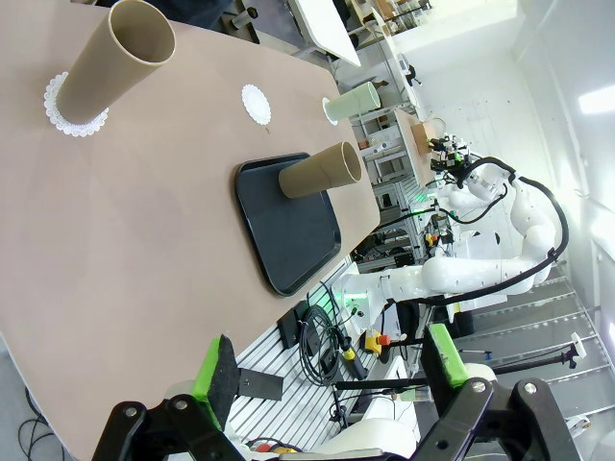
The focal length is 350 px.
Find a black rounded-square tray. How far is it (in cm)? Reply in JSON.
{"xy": [295, 235], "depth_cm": 73.5}
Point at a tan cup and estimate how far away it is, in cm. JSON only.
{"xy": [127, 61], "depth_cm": 26.8}
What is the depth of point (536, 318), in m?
3.85
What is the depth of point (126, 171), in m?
0.42
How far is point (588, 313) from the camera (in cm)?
343.2
